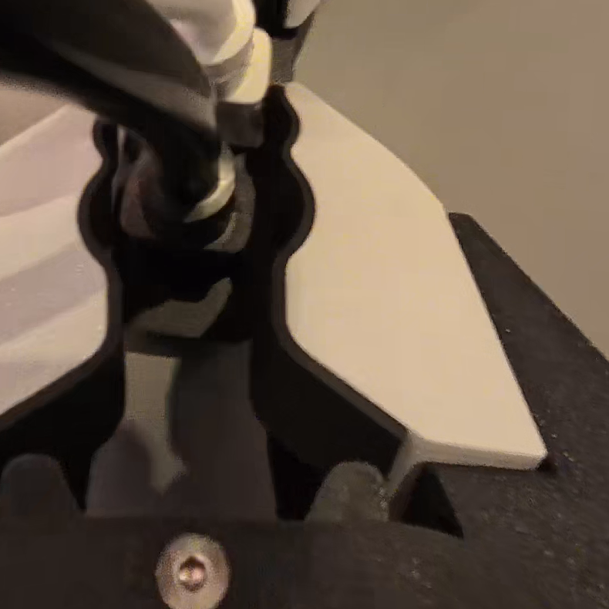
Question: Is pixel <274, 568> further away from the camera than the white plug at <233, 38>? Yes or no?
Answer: no

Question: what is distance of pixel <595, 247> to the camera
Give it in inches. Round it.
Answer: 7

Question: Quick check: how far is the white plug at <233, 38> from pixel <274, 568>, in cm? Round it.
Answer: 6

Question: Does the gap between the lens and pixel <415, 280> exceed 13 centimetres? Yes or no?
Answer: no

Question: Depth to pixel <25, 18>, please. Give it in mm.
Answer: 37

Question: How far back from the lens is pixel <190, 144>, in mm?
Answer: 72

